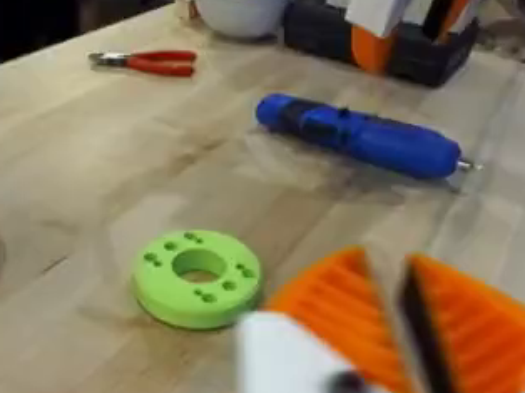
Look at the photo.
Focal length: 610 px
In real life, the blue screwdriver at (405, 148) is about 9.0 inches long.
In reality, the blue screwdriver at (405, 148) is 1.7 inches wide.
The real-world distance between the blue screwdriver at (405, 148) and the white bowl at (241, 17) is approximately 14.7 inches.
